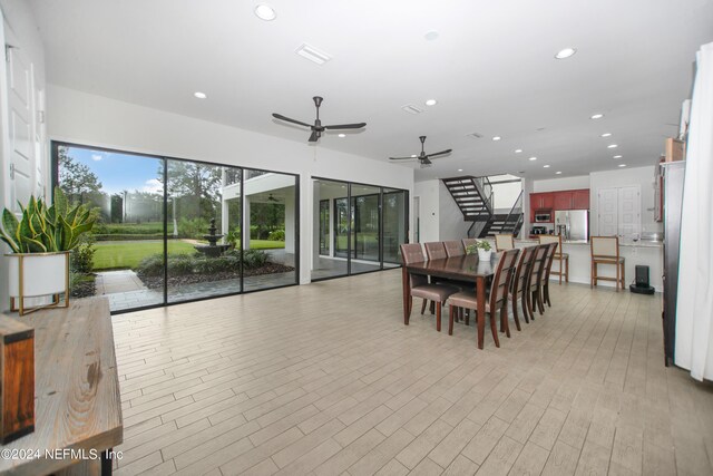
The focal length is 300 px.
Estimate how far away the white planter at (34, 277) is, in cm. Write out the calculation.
Edge pixels: (8, 275), (69, 275)
Physical size ≈ 30.8 cm
Size in the image = 69 − 8 = 61 px
Distance = focal length × physical size ÷ size in the image = 300 × 30.8 ÷ 61 = 151.5 cm
